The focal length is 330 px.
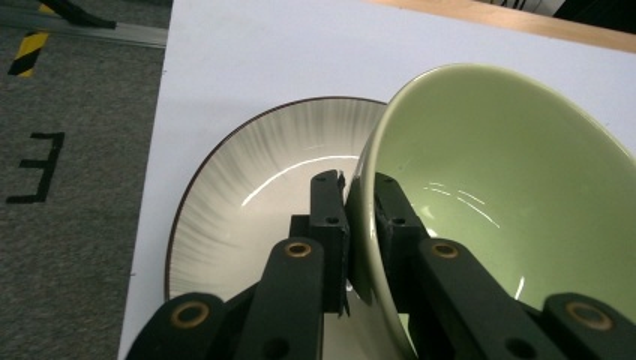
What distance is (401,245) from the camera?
70 millimetres

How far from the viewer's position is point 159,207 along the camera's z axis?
0.154 meters

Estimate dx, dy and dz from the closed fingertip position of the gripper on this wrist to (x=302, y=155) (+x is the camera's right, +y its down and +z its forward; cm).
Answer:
(-1.8, -2.1, 6.5)

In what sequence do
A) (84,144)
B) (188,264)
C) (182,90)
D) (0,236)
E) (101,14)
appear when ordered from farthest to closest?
(101,14) → (84,144) → (0,236) → (182,90) → (188,264)

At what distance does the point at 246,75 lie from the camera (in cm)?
21.6

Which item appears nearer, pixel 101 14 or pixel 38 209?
pixel 38 209

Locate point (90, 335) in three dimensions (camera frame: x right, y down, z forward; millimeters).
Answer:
(-441, 300, 625)

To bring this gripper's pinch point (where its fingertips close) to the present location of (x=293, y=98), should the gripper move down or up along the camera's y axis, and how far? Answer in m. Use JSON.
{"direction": "up", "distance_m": 0.062}

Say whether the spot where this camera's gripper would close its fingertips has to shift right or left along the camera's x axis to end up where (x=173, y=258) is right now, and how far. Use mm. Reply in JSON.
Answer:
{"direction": "left", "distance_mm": 61}

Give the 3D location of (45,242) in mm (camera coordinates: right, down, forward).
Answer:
(-579, 132, 686)

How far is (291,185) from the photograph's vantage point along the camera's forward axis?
0.172 m

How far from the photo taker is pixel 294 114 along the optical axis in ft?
0.559

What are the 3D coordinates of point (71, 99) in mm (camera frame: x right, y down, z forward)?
(-670, -219, 875)

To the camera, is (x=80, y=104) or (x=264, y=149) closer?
(x=264, y=149)

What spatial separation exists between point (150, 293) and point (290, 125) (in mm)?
100

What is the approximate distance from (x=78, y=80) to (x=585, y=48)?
1.136 m

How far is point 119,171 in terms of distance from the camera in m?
0.804

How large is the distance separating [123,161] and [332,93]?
0.776 metres

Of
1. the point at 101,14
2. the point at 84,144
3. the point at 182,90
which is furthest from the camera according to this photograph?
the point at 101,14

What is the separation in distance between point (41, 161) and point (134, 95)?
0.951 feet

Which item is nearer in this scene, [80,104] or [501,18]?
[501,18]

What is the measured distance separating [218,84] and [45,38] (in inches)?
44.07

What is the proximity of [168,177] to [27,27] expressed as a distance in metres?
1.202

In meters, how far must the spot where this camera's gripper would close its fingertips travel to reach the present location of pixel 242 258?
0.061

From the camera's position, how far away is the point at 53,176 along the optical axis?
75.8 cm

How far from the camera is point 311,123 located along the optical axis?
0.582 ft

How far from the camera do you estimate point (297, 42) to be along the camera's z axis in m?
0.249
